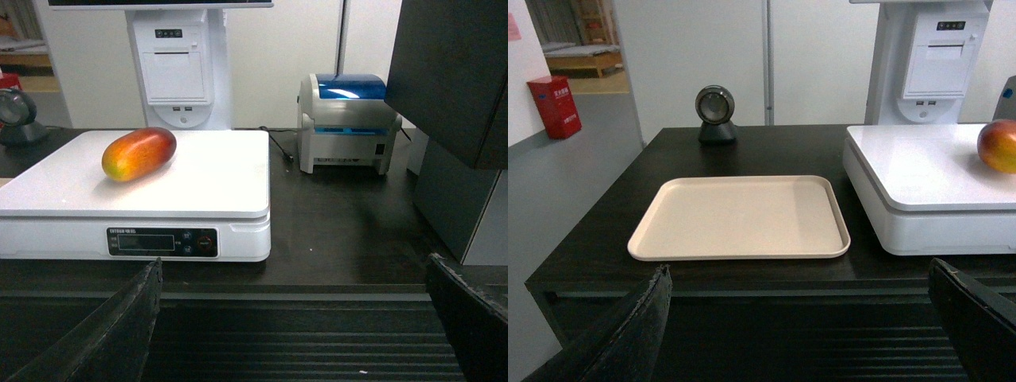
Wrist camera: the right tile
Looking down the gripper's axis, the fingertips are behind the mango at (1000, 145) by 294 millimetres.
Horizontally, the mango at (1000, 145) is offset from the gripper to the right.
